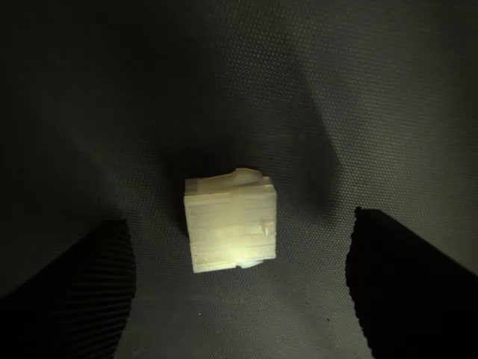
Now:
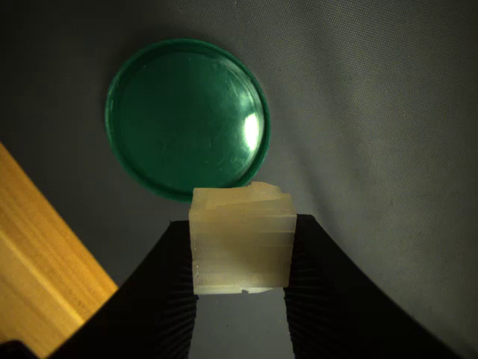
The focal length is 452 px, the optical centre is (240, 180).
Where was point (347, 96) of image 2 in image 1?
out of view
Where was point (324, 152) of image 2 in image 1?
out of view
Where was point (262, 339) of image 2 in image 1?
out of view
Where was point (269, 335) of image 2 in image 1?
out of view
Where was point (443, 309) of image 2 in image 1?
out of view
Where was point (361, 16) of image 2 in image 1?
out of view
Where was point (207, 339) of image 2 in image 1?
out of view
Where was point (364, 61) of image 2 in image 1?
out of view
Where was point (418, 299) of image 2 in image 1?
out of view
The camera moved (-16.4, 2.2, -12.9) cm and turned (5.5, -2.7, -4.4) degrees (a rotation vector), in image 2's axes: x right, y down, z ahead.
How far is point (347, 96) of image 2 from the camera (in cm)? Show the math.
In image 1: out of view, so can't triangulate
Depth by eye ≈ 28.3 cm
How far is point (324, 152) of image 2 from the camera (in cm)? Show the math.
In image 1: out of view, so can't triangulate
Depth by eye ≈ 29.7 cm
